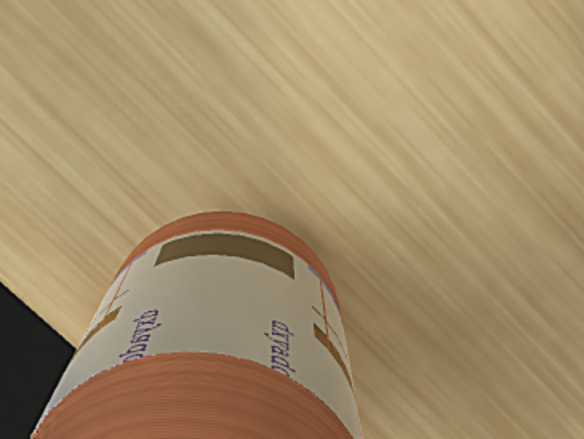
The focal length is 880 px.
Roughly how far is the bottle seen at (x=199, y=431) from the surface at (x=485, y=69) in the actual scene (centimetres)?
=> approx. 11.4 cm
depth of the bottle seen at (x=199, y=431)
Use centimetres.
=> approx. 11.3 cm
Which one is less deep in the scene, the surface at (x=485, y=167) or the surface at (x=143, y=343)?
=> the surface at (x=143, y=343)
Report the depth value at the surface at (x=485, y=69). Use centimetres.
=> approx. 19.4 cm
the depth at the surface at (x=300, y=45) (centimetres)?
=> approx. 19.2 cm
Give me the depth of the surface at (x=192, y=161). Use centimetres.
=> approx. 19.9 cm
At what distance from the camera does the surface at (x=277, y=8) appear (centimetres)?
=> approx. 19.0 cm
